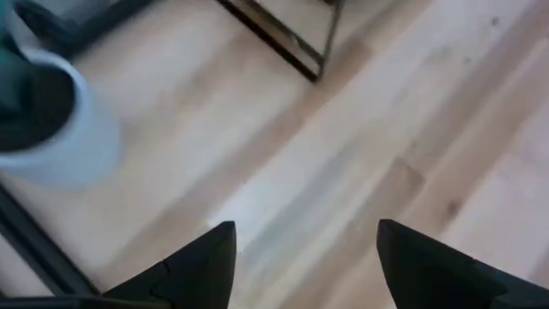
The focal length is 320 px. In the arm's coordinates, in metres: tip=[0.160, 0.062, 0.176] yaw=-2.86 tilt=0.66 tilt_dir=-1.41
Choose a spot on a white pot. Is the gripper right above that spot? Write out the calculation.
White pot: pixel (74, 157)
Spot straight below the gripper: (269, 264)
Gap right in the picture: about -0.164 m
Gap up in the picture: about 0.081 m
Picture right, in the arm's axes = (cos(yaw), sin(yaw)) = (cos(-2.86), sin(-2.86)) = (-0.961, -0.278)
Picture up, in the arm's axes = (-sin(yaw), cos(yaw)) = (0.278, -0.961)
Move = gap right * picture right + gap up * picture up = -0.164 * (-0.961, -0.278) + 0.081 * (0.278, -0.961) = (0.180, -0.032) m
Goal = tip + move = (0.160, 0.062) + (0.180, -0.032) = (0.340, 0.030) m
Length of the move = sqrt(0.180^2 + (-0.032)^2) = 0.183 m
Lined up (within 0.02 m)? 0.183 >= 0.02, so no
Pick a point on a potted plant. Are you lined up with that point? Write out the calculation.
Potted plant: pixel (37, 131)
Spot straight below the gripper: (269, 264)
Gap right in the picture: about -0.185 m
Gap up in the picture: about 0.094 m
Picture right, in the arm's axes = (cos(yaw), sin(yaw)) = (cos(-2.86), sin(-2.86)) = (-0.961, -0.278)
Picture up, in the arm's axes = (-sin(yaw), cos(yaw)) = (0.278, -0.961)
Move = gap right * picture right + gap up * picture up = -0.185 * (-0.961, -0.278) + 0.094 * (0.278, -0.961) = (0.204, -0.039) m
Goal = tip + move = (0.160, 0.062) + (0.204, -0.039) = (0.364, 0.023) m
Length of the move = sqrt(0.204^2 + (-0.039)^2) = 0.208 m
Lined up (within 0.02 m)? 0.208 >= 0.02, so no
